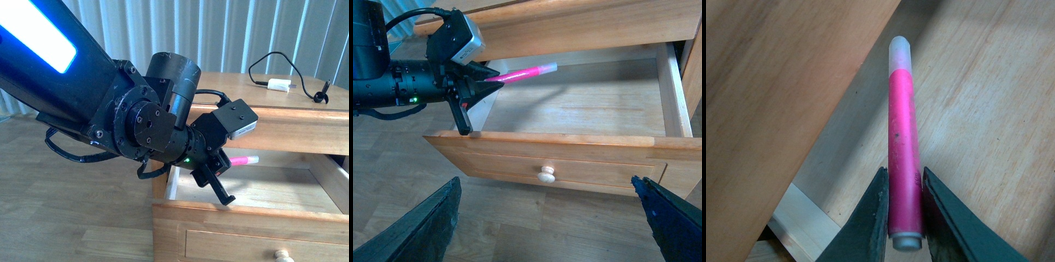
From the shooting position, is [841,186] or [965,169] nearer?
[965,169]

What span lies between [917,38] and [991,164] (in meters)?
0.182

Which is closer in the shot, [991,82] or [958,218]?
[958,218]

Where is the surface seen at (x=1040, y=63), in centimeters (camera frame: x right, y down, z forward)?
(15.6, -6.8, 20.9)

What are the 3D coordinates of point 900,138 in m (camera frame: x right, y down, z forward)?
(0.010, 0.002, 0.107)

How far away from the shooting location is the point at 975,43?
24.4cm

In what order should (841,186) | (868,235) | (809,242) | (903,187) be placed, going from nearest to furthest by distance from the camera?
(868,235) < (903,187) < (809,242) < (841,186)

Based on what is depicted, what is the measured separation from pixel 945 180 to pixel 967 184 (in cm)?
2.0

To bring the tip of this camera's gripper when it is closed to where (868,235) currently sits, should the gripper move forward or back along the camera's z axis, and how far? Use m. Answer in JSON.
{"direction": "back", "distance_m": 0.040}

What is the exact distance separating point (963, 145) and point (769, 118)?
178 millimetres

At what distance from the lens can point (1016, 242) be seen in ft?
0.571

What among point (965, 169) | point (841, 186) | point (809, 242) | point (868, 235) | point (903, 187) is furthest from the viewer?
point (841, 186)

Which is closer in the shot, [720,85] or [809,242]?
[720,85]

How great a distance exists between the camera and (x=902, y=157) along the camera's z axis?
10.1cm

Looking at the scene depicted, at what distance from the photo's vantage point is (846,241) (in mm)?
60

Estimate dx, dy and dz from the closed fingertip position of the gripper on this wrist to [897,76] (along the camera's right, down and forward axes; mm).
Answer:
(0, -53, 29)

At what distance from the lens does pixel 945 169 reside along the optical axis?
214 mm

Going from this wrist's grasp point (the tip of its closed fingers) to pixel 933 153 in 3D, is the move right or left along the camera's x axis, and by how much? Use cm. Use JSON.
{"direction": "right", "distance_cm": 4.5}

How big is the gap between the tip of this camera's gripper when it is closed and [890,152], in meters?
0.012

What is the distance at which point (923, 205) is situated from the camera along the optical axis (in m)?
0.091

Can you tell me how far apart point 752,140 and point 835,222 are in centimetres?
18.0

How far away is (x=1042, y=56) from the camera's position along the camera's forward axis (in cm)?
21.1

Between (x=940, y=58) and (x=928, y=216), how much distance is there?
21.7 centimetres

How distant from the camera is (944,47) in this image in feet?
0.851

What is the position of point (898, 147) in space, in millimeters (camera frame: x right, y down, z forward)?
(9, 7, 105)

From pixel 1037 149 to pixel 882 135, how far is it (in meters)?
0.155

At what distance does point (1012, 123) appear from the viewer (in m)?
0.202
